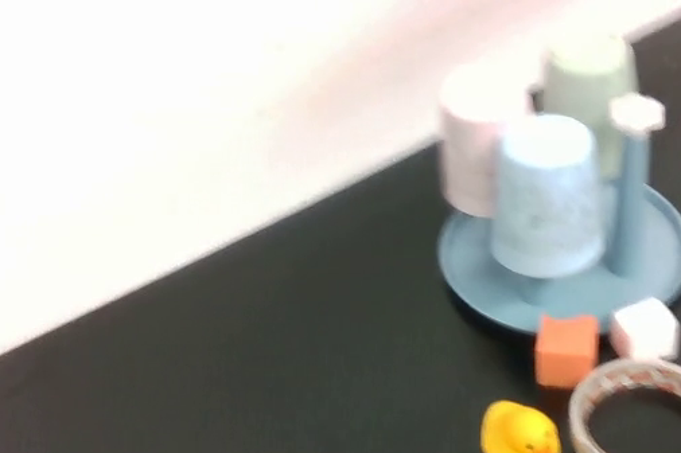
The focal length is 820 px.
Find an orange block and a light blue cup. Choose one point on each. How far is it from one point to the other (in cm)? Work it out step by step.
Orange block: at (568, 342), depth ~ 55.1 cm
Light blue cup: at (549, 221), depth ~ 52.3 cm
Gap across the image ~ 8.0 cm
Depth gap = 55.1 - 52.3 = 2.8 cm
Straight-line distance = sqrt(gap across the image**2 + depth gap**2) = sqrt(8.0**2 + 2.8**2) = 8.5 cm
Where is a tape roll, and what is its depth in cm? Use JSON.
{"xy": [622, 375], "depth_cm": 55.2}
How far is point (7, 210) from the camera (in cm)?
57.0
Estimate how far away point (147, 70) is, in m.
0.58
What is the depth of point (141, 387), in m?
0.60
